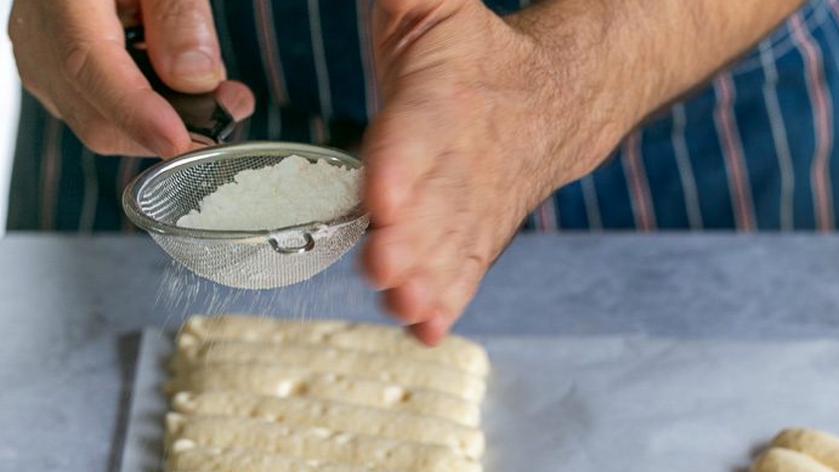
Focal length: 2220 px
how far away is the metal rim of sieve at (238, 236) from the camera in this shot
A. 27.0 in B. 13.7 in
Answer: A
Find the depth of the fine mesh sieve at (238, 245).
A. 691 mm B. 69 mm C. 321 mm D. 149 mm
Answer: A
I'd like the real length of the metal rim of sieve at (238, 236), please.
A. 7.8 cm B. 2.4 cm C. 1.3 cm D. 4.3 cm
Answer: A
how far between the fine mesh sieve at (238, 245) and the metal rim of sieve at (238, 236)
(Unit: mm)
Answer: 6 mm.
